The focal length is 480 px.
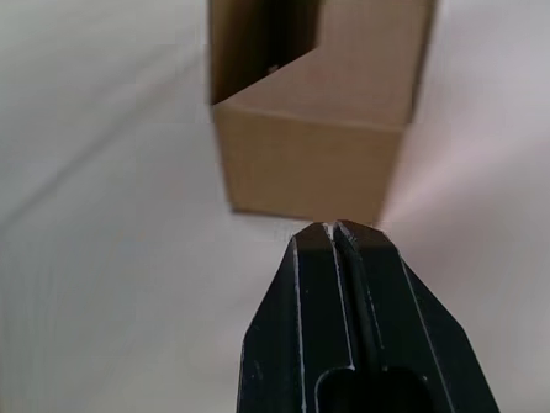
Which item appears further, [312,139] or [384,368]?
[312,139]

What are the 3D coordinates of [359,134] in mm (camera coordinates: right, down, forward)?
(27, -22, 152)

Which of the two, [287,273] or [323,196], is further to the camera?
[323,196]

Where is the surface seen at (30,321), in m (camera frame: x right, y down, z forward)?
(-0.094, 0.044, 0.187)

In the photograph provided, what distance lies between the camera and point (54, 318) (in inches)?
7.30

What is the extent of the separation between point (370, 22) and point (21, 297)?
0.166 m

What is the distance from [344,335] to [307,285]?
0.034 ft

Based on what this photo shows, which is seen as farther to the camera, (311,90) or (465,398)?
(311,90)

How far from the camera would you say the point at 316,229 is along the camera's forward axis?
87 mm

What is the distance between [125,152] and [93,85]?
0.057 meters

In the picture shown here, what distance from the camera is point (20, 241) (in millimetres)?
212

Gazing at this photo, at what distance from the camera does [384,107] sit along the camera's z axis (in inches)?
5.89

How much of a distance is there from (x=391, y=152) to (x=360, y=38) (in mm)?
37

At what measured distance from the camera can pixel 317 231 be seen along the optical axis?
0.086 meters

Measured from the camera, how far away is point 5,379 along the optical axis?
0.570 ft

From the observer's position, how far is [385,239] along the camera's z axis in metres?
0.080

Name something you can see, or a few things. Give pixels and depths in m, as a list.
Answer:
- box (324, 86): 0.152 m

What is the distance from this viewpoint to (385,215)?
0.195 meters
